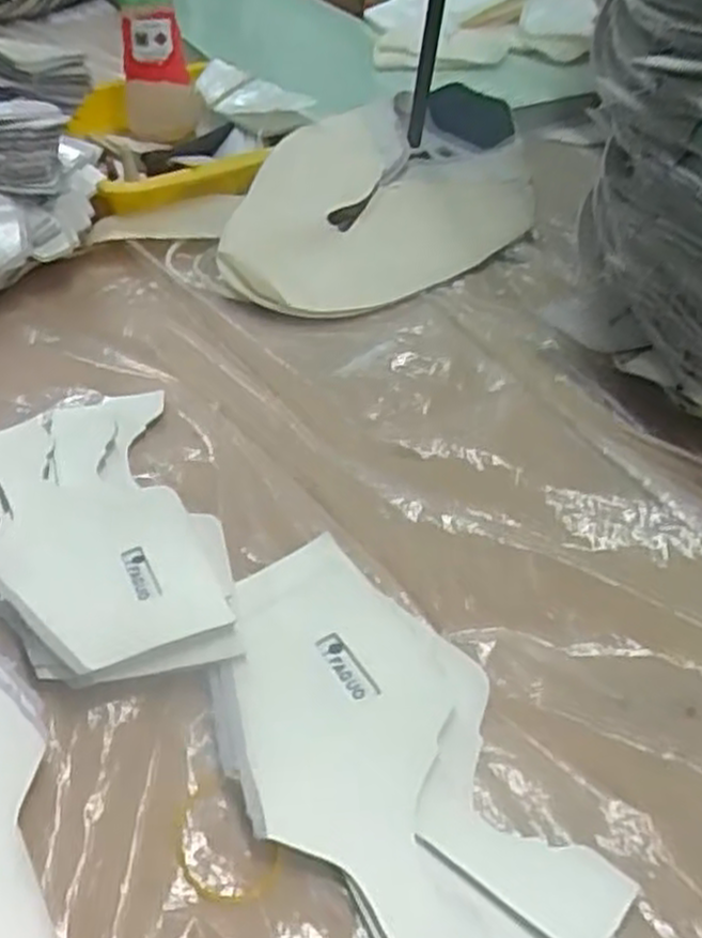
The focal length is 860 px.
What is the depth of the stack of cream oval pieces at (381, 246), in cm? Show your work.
Opposite edges: (216, 259), (522, 155)
Physical size ≈ 23.7 cm
Size in the image = sqrt((522 - 216)^2 + (259 - 155)^2) = 323 px
Distance from the camera = focal length * physical size / size in the image = 860 * 23.7 / 323 = 63.1 cm
